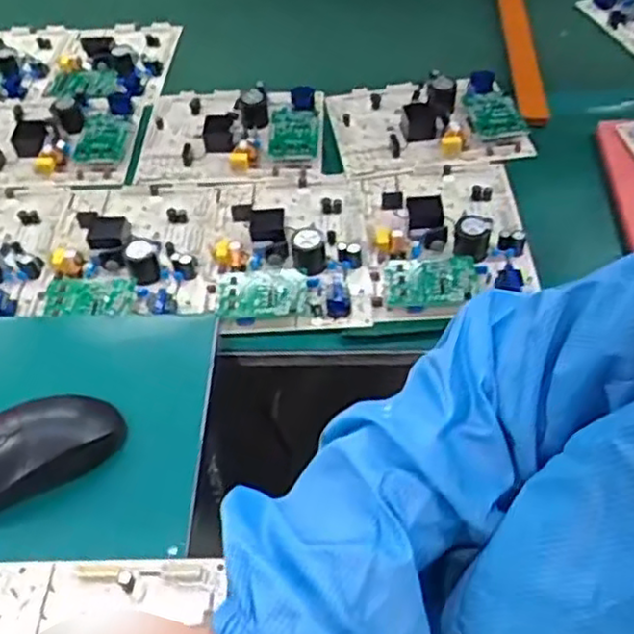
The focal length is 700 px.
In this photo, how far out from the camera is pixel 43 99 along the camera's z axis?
0.79 metres

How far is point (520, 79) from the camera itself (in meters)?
0.92

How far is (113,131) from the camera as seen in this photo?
72.1cm

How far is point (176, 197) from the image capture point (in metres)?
0.68

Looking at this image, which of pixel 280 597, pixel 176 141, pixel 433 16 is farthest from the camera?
pixel 433 16

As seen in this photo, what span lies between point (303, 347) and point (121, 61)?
1.561 feet

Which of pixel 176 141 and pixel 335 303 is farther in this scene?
pixel 176 141

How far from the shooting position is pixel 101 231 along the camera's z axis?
0.62m

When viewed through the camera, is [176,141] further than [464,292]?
Yes

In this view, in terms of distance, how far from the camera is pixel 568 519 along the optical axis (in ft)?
1.03

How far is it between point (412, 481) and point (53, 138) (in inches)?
21.67

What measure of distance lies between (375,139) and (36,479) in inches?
18.12

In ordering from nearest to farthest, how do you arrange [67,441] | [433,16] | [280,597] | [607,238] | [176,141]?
[280,597] → [67,441] → [607,238] → [176,141] → [433,16]

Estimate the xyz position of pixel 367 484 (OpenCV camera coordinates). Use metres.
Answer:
(0.025, 0.084, 0.358)

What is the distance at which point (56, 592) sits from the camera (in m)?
0.41

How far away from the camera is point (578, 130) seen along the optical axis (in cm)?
70.4

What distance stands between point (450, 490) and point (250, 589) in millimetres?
115

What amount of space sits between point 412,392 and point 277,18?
0.82m

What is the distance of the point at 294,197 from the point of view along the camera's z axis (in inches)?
26.28

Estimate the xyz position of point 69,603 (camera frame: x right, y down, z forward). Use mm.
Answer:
(-140, 162, 400)

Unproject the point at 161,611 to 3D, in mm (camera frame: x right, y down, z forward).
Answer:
(-86, 163, 393)

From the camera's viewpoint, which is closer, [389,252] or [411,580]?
[411,580]

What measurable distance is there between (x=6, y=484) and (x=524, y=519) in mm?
313
